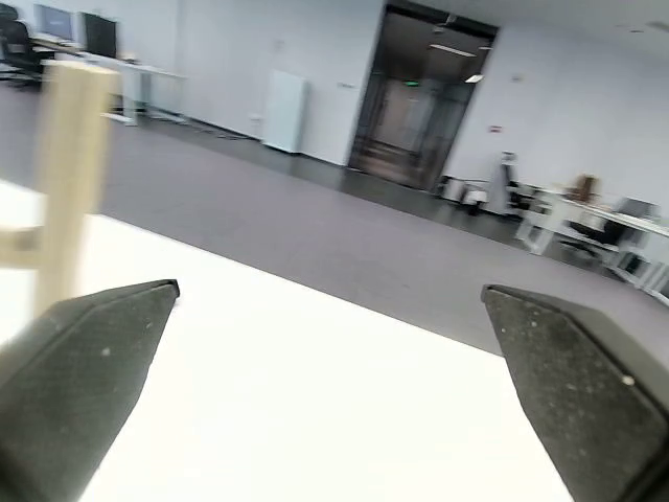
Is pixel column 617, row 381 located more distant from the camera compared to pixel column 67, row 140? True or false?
false
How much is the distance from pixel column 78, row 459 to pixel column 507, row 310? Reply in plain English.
In the real scene, pixel column 78, row 459 and pixel column 507, row 310 are separated by 4.4 inches, point to point.
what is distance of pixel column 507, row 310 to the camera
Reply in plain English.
The camera depth at pixel column 507, row 310 is 3.7 inches.
